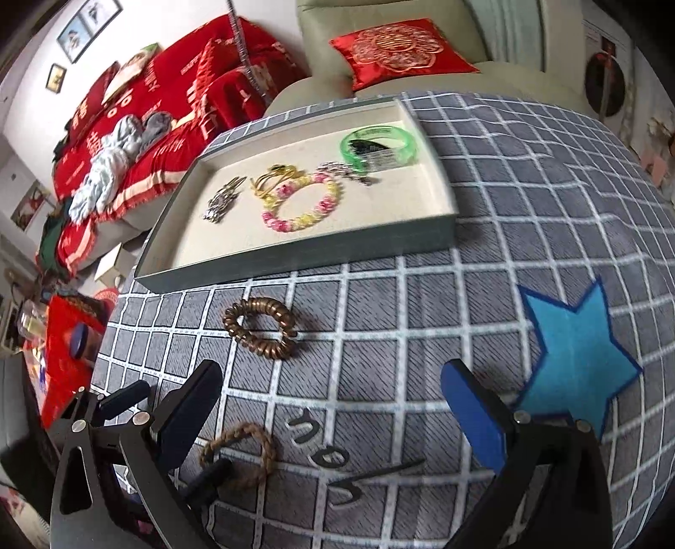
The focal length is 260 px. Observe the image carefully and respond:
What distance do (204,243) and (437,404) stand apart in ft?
0.821

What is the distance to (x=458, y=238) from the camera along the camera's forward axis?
0.173 m

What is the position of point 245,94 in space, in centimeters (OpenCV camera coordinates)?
(-29.0, -58.9, 66.1)

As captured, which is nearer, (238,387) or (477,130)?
(238,387)

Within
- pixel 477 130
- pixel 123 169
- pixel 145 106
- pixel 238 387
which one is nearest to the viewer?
pixel 238 387

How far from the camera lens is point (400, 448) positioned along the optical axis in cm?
11.4

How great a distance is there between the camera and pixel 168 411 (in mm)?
64

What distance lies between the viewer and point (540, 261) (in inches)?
5.70

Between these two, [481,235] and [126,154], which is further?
[126,154]

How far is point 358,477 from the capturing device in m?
0.110

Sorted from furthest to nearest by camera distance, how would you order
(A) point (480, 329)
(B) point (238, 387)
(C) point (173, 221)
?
1. (C) point (173, 221)
2. (B) point (238, 387)
3. (A) point (480, 329)

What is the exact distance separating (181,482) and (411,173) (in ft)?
1.064

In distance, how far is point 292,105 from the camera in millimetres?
576

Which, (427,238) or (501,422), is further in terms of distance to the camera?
(427,238)

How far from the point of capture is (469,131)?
0.240 metres

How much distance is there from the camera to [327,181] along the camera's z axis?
0.745 ft

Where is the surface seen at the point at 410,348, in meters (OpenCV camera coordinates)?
(0.043, 0.043, 0.143)

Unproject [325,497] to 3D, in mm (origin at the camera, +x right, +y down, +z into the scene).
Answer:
(-6, 125, 107)

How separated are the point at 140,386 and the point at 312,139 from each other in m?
0.328

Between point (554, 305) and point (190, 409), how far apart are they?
0.206m

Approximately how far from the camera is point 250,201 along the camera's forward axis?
10.12 inches

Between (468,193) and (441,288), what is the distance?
0.095m

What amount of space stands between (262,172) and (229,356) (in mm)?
213
